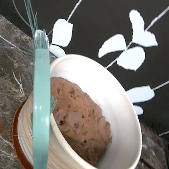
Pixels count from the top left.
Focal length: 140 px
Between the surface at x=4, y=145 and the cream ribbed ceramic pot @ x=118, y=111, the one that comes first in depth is the surface at x=4, y=145.
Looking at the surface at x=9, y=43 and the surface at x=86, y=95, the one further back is the surface at x=9, y=43.
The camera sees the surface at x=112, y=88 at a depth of 33.3 cm.
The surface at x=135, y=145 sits 27.2 cm from the camera.
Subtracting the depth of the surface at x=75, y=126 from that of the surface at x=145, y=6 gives 17.2 cm.
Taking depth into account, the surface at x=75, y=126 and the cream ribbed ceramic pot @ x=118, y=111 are 10.4 cm apart.
